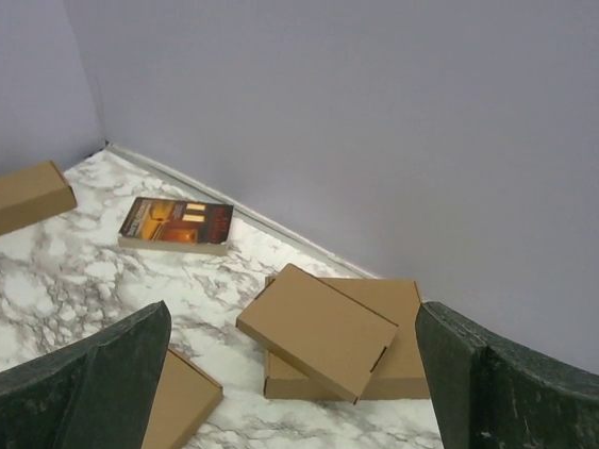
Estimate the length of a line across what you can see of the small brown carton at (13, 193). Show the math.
Actual size ≈ 10.9 cm
Endpoints: (7, 173), (25, 227)
Size in the image = √((25 - 7)² + (227 - 173)²) = 57 px
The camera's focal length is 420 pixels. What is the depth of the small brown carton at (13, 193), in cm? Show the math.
Distance from the camera = focal length × actual size / size in the image = 420 × 10.9 / 57 = 80.3 cm
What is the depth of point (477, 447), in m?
0.099
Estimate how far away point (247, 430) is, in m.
0.588
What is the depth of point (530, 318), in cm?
69.3
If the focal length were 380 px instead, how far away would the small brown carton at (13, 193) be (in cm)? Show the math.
Distance from the camera = focal length × actual size / size in the image = 380 × 10.9 / 57 = 72.7 cm
